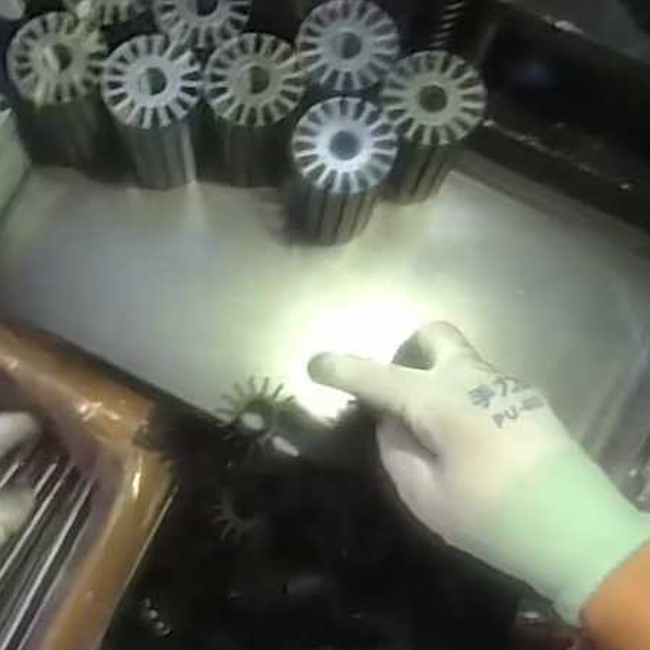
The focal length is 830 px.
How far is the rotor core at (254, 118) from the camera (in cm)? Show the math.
Opposite edges: (252, 31), (252, 186)
Real span ≈ 8.9 cm
Span in the image = 186 − 31 = 155 px
Distance = focal length × real span ÷ span in the image = 830 × 8.9 ÷ 155 = 47.7 cm
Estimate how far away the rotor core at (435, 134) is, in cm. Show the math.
Opposite edges: (425, 50), (424, 200)
Real span ≈ 8.4 cm
Span in the image = √((425 − 424)² + (200 − 50)²) = 150 px
Distance = focal length × real span ÷ span in the image = 830 × 8.4 ÷ 150 = 46.5 cm
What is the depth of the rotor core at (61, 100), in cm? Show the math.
Opposite edges: (64, 10), (62, 162)
Real span ≈ 8.8 cm
Span in the image = √((64 − 62)² + (162 − 10)²) = 152 px
Distance = focal length × real span ÷ span in the image = 830 × 8.8 ÷ 152 = 48.1 cm
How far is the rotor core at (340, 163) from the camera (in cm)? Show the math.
Opposite edges: (340, 97), (340, 244)
Real span ≈ 8.3 cm
Span in the image = 244 − 97 = 147 px
Distance = focal length × real span ÷ span in the image = 830 × 8.3 ÷ 147 = 46.9 cm
